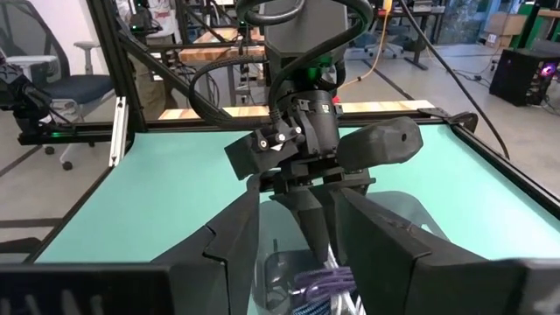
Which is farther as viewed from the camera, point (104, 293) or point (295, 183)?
point (295, 183)

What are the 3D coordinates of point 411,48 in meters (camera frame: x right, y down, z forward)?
(2.015, -1.613, 4.274)

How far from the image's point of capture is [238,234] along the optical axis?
0.071m

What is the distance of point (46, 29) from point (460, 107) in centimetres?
358.3

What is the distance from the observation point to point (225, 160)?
0.557 m

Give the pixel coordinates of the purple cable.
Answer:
[323,282]

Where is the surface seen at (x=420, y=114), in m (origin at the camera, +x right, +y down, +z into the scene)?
(0.345, -0.100, 0.688)

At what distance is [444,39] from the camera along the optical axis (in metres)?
4.380

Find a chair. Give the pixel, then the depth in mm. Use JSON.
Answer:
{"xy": [71, 87], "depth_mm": 2018}

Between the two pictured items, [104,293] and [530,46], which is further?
[530,46]

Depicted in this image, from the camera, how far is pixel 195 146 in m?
0.606

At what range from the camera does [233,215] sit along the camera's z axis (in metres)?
0.081

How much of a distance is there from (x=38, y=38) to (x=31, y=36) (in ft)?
0.114

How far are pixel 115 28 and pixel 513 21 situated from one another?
5085 mm

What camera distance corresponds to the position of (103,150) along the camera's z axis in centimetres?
231.0

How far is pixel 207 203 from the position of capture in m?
0.454

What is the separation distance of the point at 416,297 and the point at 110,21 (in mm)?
645

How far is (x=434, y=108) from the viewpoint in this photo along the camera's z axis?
0.702 meters

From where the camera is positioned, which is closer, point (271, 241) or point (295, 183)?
point (295, 183)
